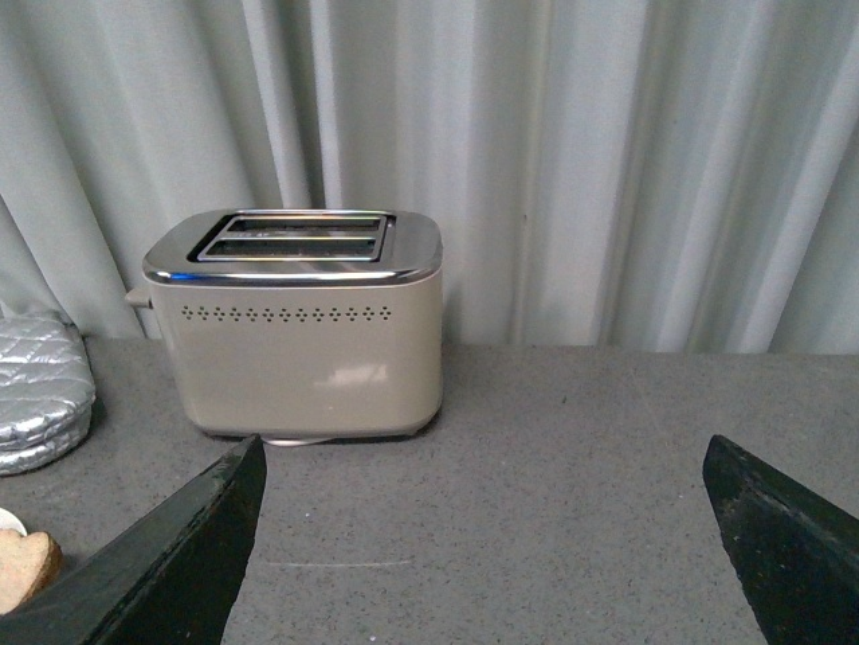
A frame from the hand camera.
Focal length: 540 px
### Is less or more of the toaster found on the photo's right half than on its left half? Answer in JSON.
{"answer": "less"}

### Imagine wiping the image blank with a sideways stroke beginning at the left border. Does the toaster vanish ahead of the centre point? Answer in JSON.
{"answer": "yes"}

